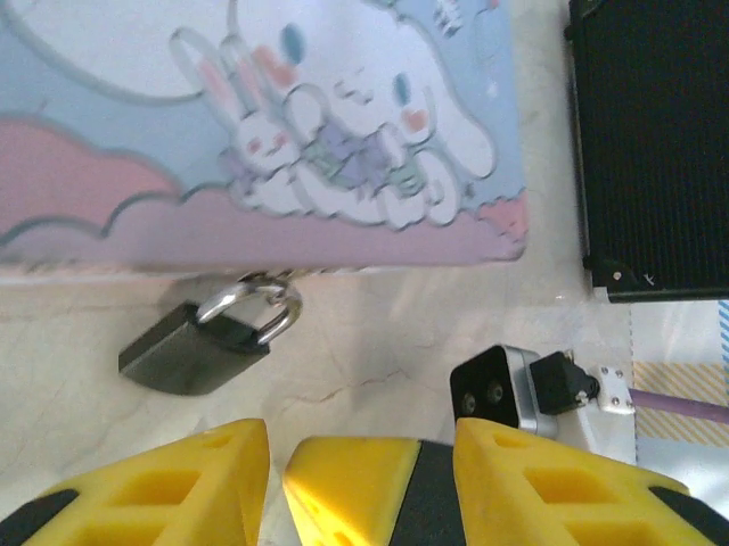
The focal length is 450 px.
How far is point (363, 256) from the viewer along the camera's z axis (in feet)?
0.33

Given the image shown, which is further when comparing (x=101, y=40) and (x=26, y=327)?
(x=26, y=327)

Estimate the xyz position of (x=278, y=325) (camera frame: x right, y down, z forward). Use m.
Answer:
(-0.024, 0.015, 0.133)

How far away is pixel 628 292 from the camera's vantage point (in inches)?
14.85

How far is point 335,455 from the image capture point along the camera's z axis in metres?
0.14

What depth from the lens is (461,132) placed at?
134 mm

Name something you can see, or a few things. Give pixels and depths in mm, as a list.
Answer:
- pastel cartoon tin (342, 125): 99 mm

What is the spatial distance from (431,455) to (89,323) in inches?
4.23

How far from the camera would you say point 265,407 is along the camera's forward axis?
0.539 feet

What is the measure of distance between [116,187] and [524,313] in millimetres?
300

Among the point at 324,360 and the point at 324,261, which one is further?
the point at 324,360

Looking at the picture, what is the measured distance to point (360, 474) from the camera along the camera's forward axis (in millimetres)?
131

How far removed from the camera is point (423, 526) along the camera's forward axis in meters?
0.12

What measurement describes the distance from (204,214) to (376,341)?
5.70 inches

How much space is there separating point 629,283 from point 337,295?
30.0cm

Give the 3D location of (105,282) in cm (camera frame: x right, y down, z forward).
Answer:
(-7.4, 0.2, 13.0)

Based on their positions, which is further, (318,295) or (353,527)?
(318,295)

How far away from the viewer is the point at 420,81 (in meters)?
0.12
